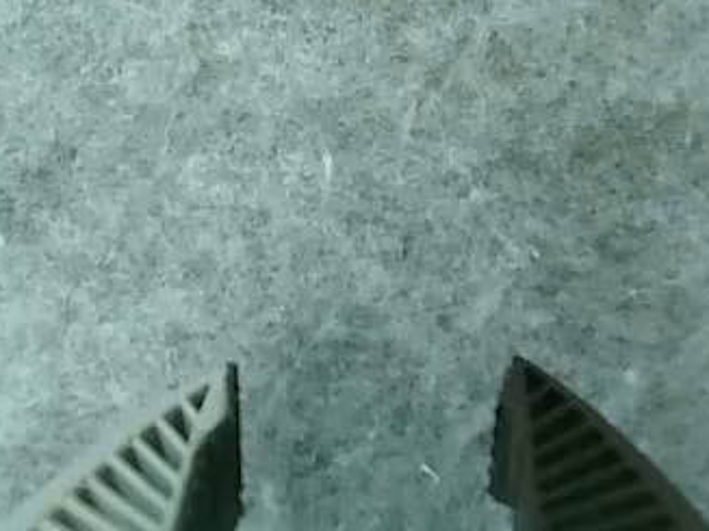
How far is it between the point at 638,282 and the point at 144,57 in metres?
0.09

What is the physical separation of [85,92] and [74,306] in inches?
1.46

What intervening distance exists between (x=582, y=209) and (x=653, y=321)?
2.1 centimetres

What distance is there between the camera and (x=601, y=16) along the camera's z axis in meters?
0.17

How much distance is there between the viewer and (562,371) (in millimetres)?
154

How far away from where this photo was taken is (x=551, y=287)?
15.7 cm

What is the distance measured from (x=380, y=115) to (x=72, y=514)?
0.09 metres

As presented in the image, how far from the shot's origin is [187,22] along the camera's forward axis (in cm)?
16.7

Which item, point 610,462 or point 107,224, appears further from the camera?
point 107,224

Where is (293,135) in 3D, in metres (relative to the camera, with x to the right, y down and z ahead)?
(-0.010, -0.022, 0.163)

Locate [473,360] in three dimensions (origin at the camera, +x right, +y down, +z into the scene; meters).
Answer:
(0.019, 0.015, 0.154)

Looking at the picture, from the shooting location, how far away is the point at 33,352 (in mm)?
154

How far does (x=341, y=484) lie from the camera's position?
15.0 cm

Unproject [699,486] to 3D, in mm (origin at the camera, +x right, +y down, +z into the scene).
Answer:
(52, 33, 151)

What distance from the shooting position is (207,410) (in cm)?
11.8

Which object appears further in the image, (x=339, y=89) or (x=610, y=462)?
(x=339, y=89)

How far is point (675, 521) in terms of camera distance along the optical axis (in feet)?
0.34

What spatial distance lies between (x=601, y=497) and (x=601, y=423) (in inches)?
0.53

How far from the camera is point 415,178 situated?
16.1 centimetres

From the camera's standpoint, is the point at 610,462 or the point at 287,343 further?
the point at 287,343

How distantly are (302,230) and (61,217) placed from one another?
0.04 meters
